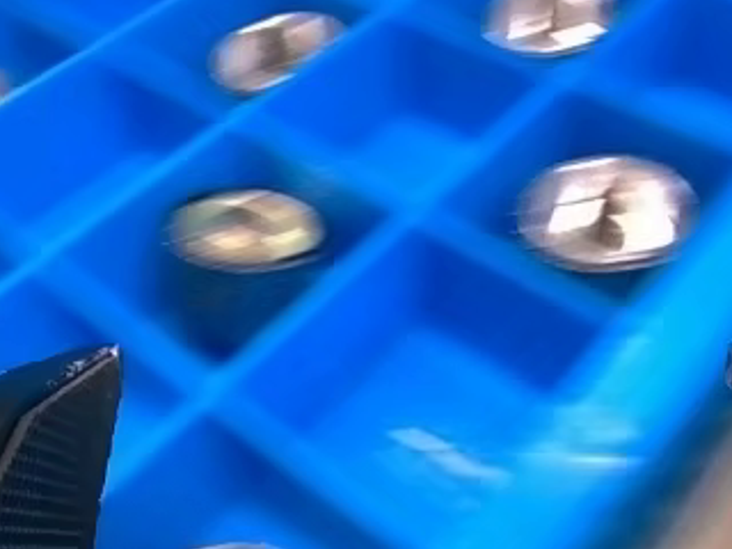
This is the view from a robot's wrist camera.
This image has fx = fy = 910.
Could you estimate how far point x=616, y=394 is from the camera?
13.6 cm
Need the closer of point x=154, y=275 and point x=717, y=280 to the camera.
Point x=717, y=280
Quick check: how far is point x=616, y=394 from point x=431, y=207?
7.3 cm
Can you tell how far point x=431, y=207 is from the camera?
19.7 cm
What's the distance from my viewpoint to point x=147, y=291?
20.6 cm
